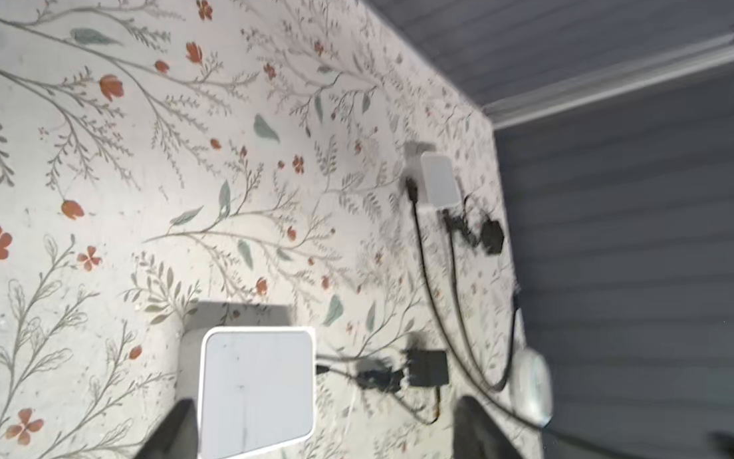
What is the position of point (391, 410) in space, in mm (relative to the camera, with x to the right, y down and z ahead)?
(21, 160, 465)

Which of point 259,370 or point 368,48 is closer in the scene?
point 259,370

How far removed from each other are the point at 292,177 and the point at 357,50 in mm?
209

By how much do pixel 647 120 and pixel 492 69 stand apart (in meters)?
0.281

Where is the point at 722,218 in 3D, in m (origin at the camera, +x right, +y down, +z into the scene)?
(0.550, -0.023, 0.762)

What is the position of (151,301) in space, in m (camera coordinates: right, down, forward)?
(-0.129, 0.039, 0.261)

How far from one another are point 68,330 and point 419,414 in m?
0.377

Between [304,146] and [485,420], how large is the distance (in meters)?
0.339

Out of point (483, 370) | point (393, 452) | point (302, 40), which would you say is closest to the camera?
point (302, 40)

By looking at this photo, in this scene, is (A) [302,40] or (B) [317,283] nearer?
(B) [317,283]

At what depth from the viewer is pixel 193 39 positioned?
0.307 m

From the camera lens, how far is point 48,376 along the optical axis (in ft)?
0.697

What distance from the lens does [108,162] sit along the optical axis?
245 millimetres

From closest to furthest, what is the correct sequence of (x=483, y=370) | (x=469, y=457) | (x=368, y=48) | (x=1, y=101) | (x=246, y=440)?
(x=469, y=457) < (x=1, y=101) < (x=246, y=440) < (x=368, y=48) < (x=483, y=370)

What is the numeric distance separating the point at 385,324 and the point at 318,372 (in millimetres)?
123

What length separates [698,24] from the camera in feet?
2.391

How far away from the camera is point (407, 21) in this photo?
0.658 m

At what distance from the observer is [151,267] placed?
0.263m

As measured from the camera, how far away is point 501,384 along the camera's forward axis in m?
0.726

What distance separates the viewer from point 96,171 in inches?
9.41

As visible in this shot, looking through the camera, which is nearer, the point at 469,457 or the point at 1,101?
the point at 469,457

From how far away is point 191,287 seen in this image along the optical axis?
28.6 centimetres

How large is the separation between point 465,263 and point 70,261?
0.546 m
